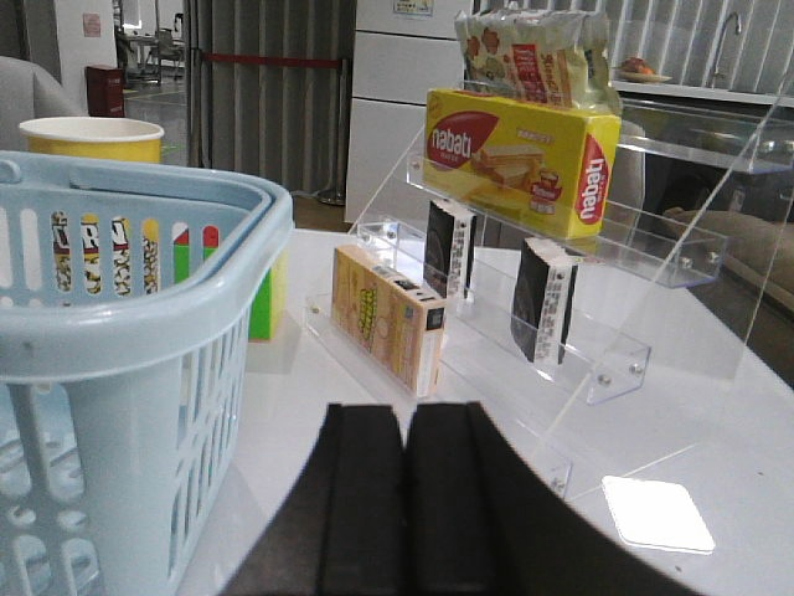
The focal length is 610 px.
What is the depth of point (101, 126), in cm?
60.6
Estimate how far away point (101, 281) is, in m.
0.399
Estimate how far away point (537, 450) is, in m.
0.451
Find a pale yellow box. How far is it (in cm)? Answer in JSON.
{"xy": [522, 160], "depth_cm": 48.3}
